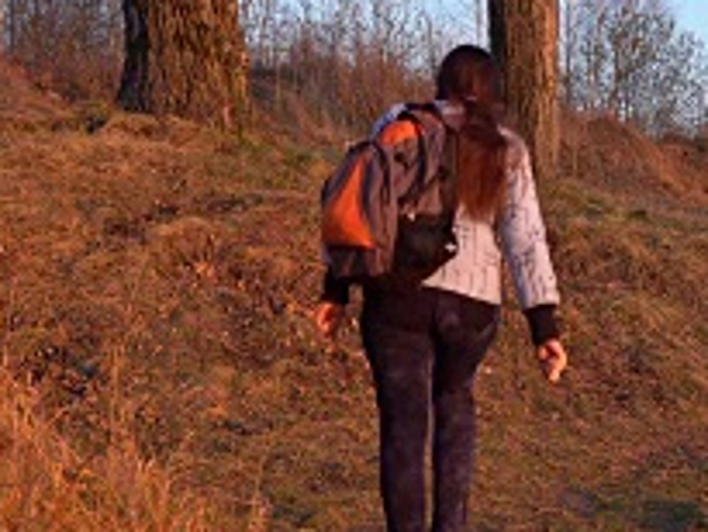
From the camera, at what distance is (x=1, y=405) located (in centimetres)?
611

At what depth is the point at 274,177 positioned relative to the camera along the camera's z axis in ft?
39.3

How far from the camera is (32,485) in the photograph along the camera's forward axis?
576 centimetres

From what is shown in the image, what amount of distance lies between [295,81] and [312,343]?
16535 mm

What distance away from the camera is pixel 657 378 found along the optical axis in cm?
1131

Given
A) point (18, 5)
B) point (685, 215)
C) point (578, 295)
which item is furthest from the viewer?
point (18, 5)

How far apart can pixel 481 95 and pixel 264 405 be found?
379cm

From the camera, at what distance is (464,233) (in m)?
6.25

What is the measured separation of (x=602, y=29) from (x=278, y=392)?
32610mm

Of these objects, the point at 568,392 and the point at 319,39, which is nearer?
the point at 568,392

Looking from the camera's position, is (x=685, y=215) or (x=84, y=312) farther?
(x=685, y=215)

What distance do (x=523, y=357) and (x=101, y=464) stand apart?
4.94 m

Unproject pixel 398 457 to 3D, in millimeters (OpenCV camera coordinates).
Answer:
(145, 603, 6291)

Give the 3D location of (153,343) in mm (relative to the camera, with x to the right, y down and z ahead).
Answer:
(-988, 382, 10087)

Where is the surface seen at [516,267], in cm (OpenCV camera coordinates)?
(53, 1, 648)

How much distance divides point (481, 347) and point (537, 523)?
248 centimetres

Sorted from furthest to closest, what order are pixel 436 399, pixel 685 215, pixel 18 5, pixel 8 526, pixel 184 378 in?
pixel 18 5 → pixel 685 215 → pixel 184 378 → pixel 436 399 → pixel 8 526

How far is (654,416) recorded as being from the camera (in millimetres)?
10891

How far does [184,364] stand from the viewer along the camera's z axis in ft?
32.8

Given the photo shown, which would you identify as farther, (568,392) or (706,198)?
(706,198)

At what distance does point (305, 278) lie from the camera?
11.0m

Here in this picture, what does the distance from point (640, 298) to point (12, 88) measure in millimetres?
11267

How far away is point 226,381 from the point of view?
32.4 feet
